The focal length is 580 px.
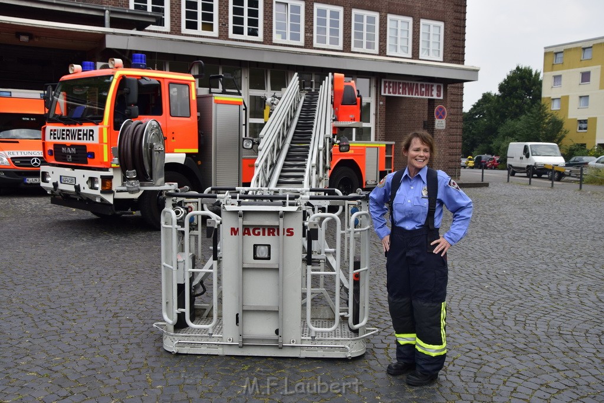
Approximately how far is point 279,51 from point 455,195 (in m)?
16.1

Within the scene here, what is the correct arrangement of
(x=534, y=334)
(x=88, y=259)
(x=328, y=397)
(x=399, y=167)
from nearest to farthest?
(x=328, y=397), (x=534, y=334), (x=88, y=259), (x=399, y=167)

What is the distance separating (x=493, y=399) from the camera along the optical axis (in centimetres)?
405

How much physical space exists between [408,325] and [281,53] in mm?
16285

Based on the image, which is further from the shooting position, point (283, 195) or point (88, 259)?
point (88, 259)

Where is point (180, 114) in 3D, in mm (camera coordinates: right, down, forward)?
(-2209, -1572, 10602)

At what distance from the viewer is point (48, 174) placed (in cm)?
1060

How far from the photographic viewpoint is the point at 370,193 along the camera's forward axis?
15.8 ft

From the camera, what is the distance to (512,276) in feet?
25.3

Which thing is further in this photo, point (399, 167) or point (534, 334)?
point (399, 167)

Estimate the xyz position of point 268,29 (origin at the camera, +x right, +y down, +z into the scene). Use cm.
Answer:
(-124, -632, 2144)

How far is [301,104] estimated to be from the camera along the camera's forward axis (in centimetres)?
1222

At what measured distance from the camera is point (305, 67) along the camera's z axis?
2102 cm

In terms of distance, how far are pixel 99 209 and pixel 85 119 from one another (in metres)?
1.55

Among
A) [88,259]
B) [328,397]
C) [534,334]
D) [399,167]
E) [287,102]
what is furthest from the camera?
[399,167]

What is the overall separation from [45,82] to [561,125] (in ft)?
148

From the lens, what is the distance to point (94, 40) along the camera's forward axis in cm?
1744

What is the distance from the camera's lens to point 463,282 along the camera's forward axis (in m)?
7.33

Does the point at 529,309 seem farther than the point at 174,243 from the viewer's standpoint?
Yes

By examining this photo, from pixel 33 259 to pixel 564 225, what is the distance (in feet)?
34.3

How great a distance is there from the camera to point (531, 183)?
27.0m

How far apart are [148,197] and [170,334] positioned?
607cm

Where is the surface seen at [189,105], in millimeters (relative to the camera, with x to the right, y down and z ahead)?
(-2080, -1770, 10766)
